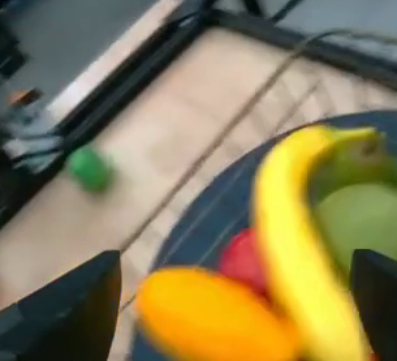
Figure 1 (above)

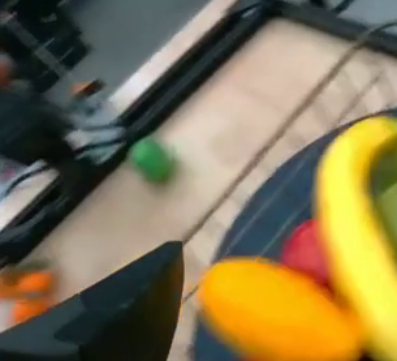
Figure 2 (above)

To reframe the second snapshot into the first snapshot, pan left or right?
right
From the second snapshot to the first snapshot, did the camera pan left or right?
right
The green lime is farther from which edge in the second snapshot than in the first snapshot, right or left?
left
